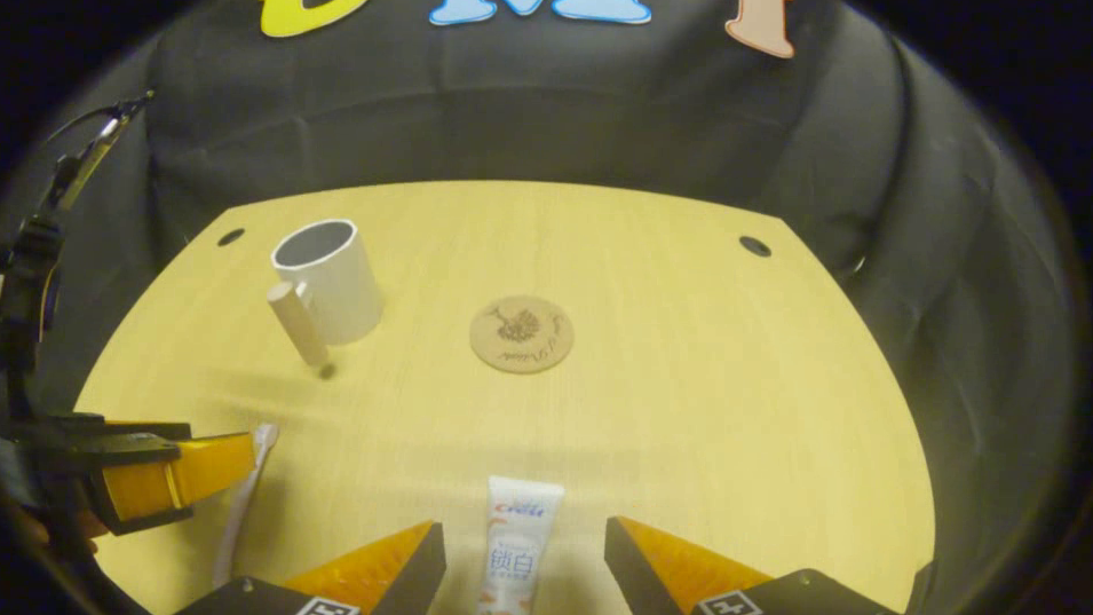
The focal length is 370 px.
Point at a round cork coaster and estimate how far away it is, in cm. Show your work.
Location: (520, 326)
Edge pixels: (470, 334), (572, 334)
Span in the image = 572 − 470 = 102 px
True span ≈ 8.8 cm
Distance from the camera = focal length × true span / span in the image = 370 × 8.8 / 102 = 31.9 cm
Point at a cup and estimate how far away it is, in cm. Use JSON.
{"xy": [326, 296], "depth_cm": 25.0}
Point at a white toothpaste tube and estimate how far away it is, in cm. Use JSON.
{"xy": [525, 502], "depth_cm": 19.5}
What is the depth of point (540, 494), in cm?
20.1
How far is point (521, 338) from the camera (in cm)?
31.1
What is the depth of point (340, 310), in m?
0.27
